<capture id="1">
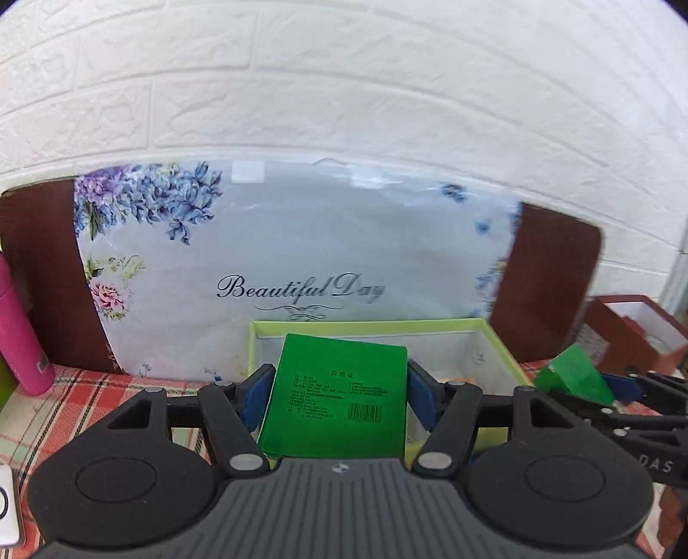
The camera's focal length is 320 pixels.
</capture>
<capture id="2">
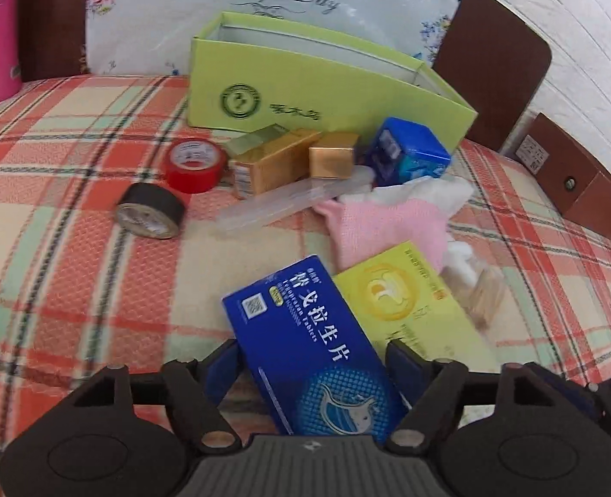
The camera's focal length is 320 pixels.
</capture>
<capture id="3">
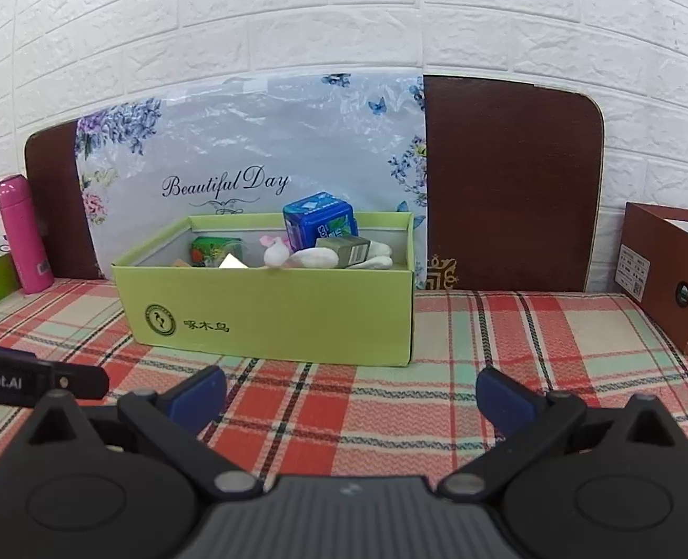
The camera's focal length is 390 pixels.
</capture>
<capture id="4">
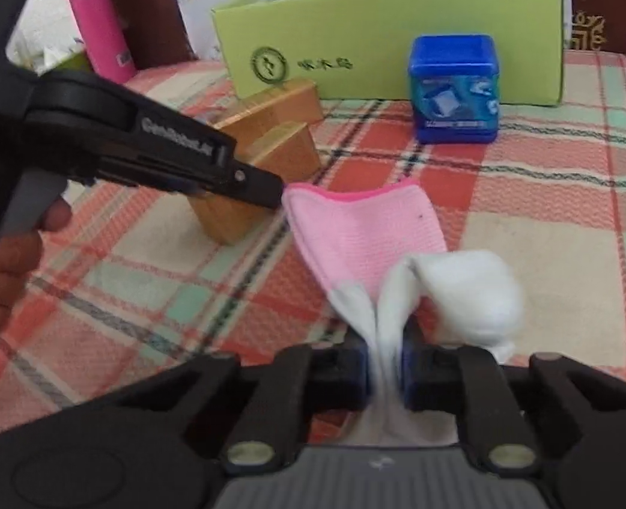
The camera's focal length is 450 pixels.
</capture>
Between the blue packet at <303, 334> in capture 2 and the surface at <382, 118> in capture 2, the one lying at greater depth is the surface at <382, 118> in capture 2.
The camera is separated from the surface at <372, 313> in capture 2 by 0.167 m.
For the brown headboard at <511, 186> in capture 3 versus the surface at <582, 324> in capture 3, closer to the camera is the surface at <582, 324> in capture 3.
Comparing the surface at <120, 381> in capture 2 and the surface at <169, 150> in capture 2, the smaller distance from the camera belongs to the surface at <120, 381> in capture 2.
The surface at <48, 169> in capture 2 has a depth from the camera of 0.196 m.
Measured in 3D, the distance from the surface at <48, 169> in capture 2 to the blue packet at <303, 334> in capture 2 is 0.243 m.
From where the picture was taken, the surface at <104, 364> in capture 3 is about 0.322 m away.
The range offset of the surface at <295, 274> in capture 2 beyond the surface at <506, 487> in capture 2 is 0.122 m.
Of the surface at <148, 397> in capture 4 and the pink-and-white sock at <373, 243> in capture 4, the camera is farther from the pink-and-white sock at <373, 243> in capture 4.
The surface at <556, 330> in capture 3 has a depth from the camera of 0.335 m.
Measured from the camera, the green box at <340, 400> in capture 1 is 0.127 m away.
